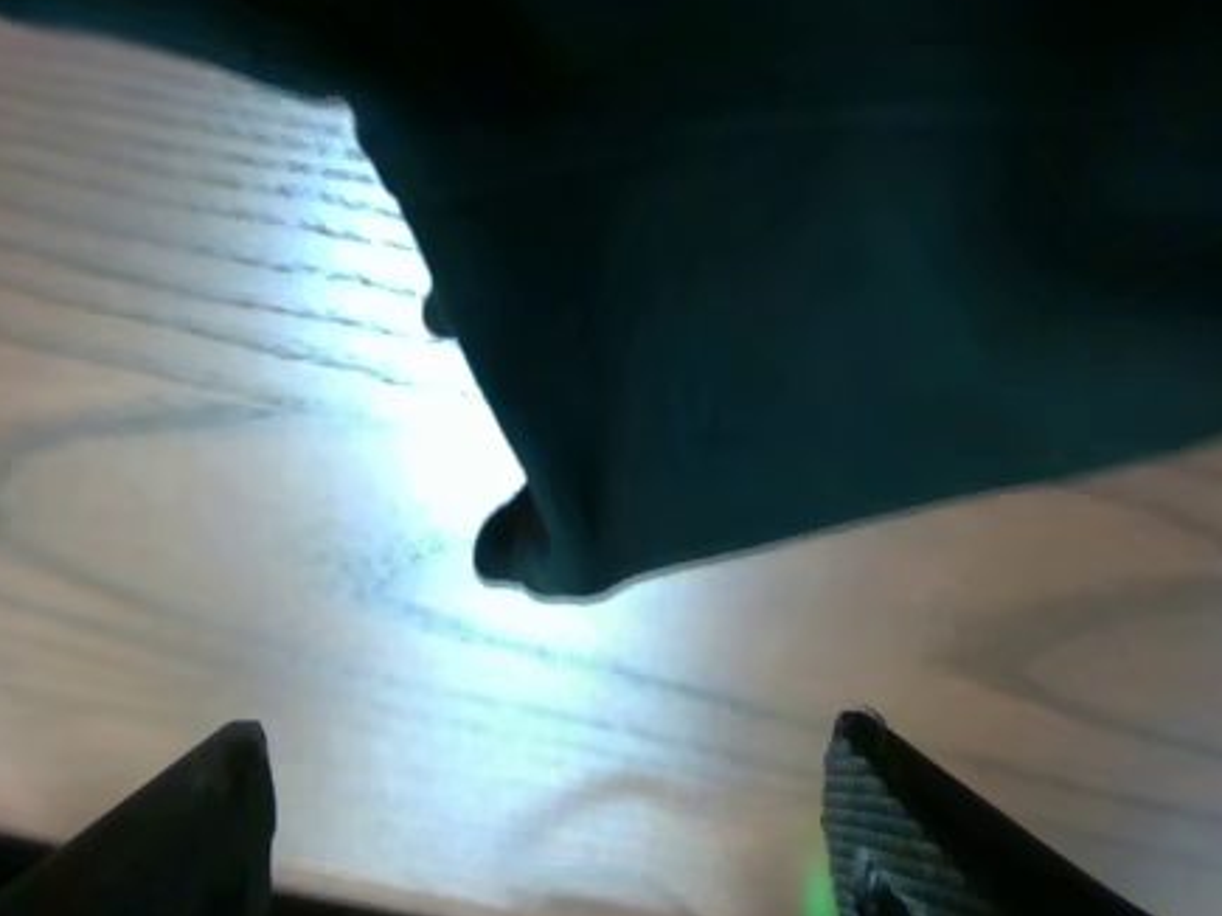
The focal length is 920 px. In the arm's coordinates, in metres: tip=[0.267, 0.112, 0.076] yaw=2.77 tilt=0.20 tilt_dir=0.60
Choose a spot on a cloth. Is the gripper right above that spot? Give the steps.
Cloth: at (903, 231)
Spot straight below the gripper: (601, 375)
Offset right in the image ~ 0.048 m
Offset up in the image ~ 0.029 m
Image right, in the arm's axes = (cos(yaw), sin(yaw)) = (cos(2.77), sin(2.77)) = (-0.932, 0.363)
Image up, in the arm's axes = (-sin(yaw), cos(yaw)) = (-0.363, -0.932)
Move = offset right * image right + offset up * image up = 0.048 * (-0.932, 0.363) + 0.029 * (-0.363, -0.932) = (-0.055, -0.010) m
New position = tip + move = (0.267, 0.112) + (-0.055, -0.010) = (0.212, 0.102) m
Length of the move = sqrt((-0.055)**2 + (-0.010)**2) = 0.056 m
Lined up (within 0.02 m)? 0.056 >= 0.02, so no
